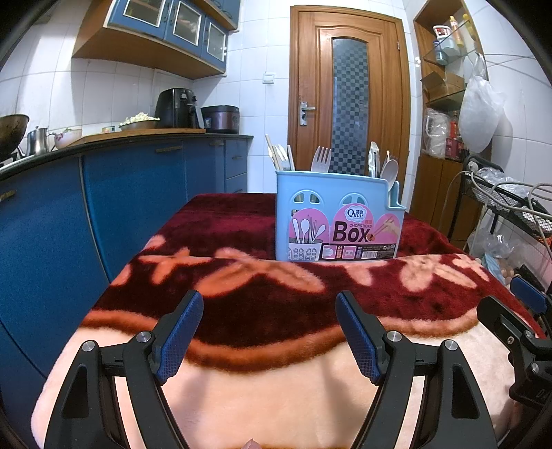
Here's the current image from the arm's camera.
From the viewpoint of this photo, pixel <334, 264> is 26.1 centimeters away.
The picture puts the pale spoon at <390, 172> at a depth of 28.6 centimeters.
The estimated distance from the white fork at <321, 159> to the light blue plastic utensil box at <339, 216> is 9.4 centimeters.
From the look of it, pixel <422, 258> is 27.1 centimeters from the camera.
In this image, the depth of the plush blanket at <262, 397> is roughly 11.0 centimeters.
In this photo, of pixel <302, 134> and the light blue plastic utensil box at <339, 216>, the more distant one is pixel <302, 134>.
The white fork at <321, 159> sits 28.7 centimeters from the camera.
